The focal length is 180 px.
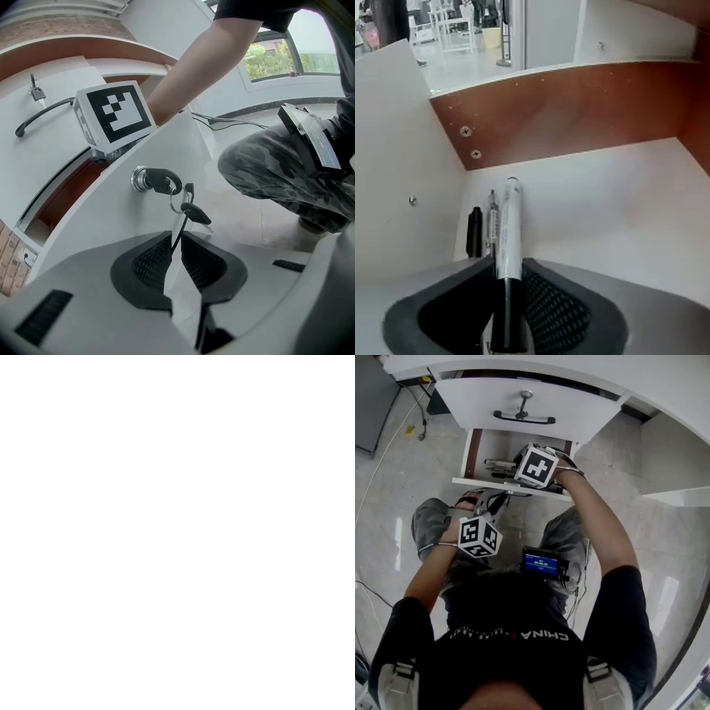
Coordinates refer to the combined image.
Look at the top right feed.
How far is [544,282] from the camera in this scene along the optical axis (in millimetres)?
83

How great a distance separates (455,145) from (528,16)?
0.844m

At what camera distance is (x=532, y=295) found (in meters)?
0.093

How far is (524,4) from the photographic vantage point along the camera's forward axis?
1.981 ft

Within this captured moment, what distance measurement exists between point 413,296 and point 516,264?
65mm

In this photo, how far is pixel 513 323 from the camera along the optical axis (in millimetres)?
89

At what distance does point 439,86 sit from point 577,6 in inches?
57.42

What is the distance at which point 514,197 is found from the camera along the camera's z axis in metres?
0.137

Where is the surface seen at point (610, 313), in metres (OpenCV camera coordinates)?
(0.028, 0.047, 0.054)

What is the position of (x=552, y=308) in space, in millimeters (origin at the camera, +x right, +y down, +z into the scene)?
(11, 61, 75)

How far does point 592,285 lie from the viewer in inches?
2.89

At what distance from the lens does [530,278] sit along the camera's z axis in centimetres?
9.6

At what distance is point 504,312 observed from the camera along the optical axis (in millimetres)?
92

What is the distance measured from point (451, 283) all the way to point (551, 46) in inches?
38.32

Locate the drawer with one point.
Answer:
[645,189]
